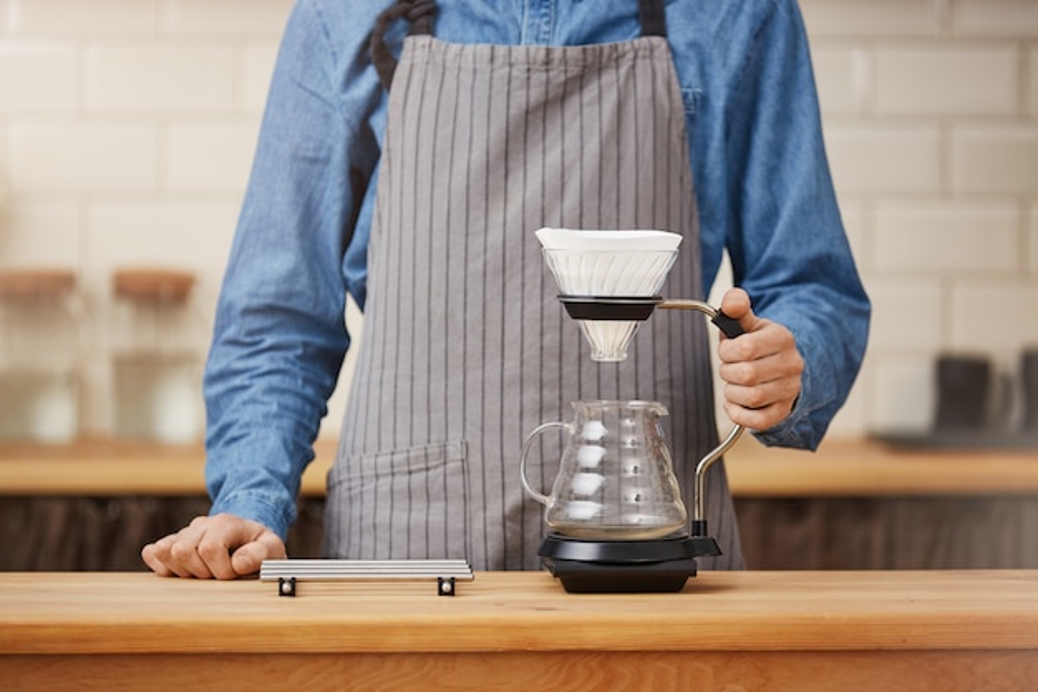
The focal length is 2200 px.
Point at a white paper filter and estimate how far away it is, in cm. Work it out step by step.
Location: (609, 274)
Endpoints: (601, 231), (624, 359)
Size in pixels = sqrt((624 - 601)**2 + (359 - 231)**2) = 130 px
Physical size ~ 9.9 cm
Depth = focal length * physical size / size in pixels = 2200 * 9.9 / 130 = 167.5 cm
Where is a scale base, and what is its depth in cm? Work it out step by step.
Location: (624, 563)
Endpoints: (544, 565), (720, 553)
Size in pixels = sqrt((720 - 544)**2 + (565 - 553)**2) = 176 px
Physical size ~ 13.6 cm
Depth = focal length * physical size / size in pixels = 2200 * 13.6 / 176 = 170.0 cm
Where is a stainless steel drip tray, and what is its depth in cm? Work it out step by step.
Location: (365, 571)
Endpoints: (261, 571), (471, 571)
Size in pixels = 471 - 261 = 210 px
Physical size ~ 16.3 cm
Depth = focal length * physical size / size in pixels = 2200 * 16.3 / 210 = 170.8 cm
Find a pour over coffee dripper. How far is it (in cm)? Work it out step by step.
Location: (609, 326)
Endpoints: (616, 233), (632, 588)
Size in pixels = sqrt((632 - 616)**2 + (588 - 233)**2) = 355 px
Physical size ~ 27.3 cm
Depth = focal length * physical size / size in pixels = 2200 * 27.3 / 355 = 169.2 cm
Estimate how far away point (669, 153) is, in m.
2.007
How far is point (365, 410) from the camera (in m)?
2.007
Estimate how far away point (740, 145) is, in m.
2.063
